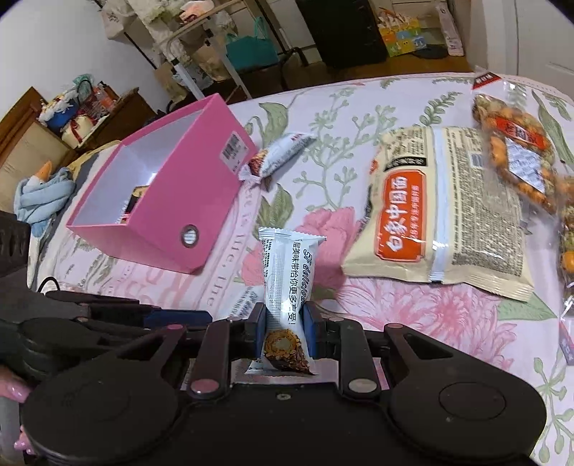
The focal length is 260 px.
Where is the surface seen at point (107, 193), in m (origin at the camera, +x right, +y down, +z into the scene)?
(-0.340, -0.109, 0.430)

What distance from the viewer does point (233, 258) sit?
290 mm

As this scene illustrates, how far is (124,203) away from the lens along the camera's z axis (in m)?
0.466

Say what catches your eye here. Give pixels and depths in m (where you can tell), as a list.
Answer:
- floral cloth [412, 322]
- orange label [401, 216]: 0.185 m

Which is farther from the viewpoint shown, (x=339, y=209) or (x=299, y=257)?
(x=339, y=209)

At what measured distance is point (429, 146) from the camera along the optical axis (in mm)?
201

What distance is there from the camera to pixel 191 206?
0.280 m

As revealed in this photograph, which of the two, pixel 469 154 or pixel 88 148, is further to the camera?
pixel 88 148

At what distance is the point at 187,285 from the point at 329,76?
1.456 m

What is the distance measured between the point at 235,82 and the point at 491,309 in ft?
4.884

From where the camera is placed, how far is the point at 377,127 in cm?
29.2

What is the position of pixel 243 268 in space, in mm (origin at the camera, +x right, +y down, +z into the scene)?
(-40, 19, 272)

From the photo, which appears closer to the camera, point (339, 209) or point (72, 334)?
point (72, 334)

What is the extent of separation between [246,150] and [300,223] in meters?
0.152

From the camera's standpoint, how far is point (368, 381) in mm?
59

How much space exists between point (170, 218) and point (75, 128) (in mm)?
1416

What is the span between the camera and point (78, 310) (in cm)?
13.9

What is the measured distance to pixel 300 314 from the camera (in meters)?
0.143
